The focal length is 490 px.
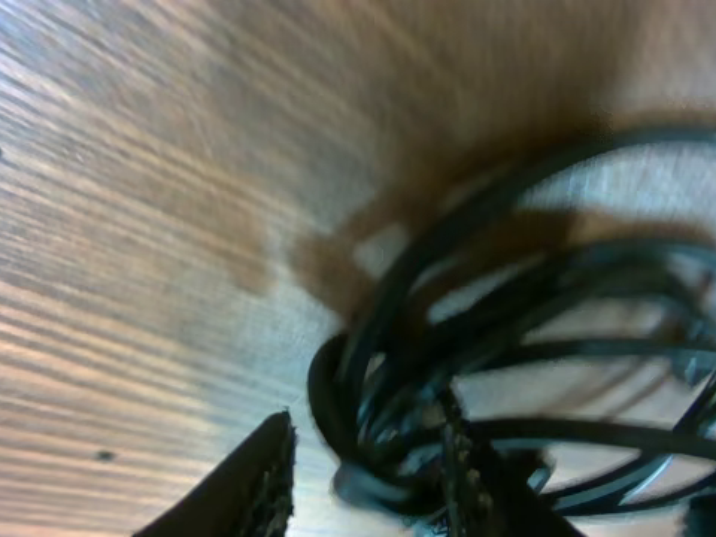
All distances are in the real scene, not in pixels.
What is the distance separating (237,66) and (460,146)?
0.129 ft

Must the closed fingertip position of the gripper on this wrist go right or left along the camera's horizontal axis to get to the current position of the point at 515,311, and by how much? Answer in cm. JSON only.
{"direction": "right", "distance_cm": 3.4}

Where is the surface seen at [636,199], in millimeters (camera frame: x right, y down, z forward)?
(60, -15, 102)

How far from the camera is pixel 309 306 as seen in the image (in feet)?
0.35

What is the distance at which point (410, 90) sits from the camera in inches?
3.04

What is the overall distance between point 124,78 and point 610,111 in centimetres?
8.1

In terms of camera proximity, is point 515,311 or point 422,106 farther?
point 515,311

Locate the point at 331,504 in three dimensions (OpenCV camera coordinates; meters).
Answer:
(-0.009, 0.086, 0.175)

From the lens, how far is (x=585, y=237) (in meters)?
0.11

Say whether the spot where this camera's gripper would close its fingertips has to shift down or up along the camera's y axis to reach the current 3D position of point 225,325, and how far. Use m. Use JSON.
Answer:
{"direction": "up", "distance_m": 0.022}

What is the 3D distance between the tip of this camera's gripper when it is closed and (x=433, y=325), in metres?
0.03

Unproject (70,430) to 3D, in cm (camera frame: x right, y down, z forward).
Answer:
(-7.0, 3.9, 11.9)

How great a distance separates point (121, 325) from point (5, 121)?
4.4 cm

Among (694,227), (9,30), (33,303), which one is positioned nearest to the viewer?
(9,30)

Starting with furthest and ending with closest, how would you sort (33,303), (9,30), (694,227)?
(694,227), (33,303), (9,30)

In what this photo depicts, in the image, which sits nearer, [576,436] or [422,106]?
[422,106]

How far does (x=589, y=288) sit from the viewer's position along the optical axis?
4.39 inches

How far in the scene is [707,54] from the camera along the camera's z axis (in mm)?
82

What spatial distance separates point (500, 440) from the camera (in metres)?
0.12

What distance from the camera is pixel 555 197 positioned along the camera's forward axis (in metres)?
0.10

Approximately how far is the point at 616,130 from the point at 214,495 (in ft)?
0.30

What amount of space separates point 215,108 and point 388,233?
0.04 m

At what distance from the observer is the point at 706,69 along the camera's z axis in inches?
3.31

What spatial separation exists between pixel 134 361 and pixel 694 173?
128 millimetres

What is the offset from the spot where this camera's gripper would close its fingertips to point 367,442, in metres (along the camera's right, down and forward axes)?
(0.000, 0.007, 0.020)

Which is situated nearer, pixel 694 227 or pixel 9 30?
pixel 9 30

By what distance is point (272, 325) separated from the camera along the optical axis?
0.354ft
